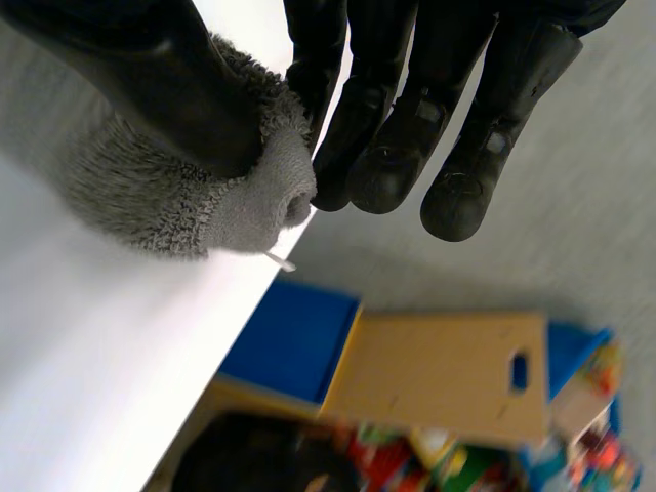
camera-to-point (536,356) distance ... 79.9 cm
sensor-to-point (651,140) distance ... 58.0 cm
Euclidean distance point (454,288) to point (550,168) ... 35.4 cm
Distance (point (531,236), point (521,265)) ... 7.9 cm
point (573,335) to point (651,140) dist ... 43.2 cm
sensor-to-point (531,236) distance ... 75.7 cm
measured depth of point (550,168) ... 66.3 cm
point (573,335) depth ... 83.9 cm
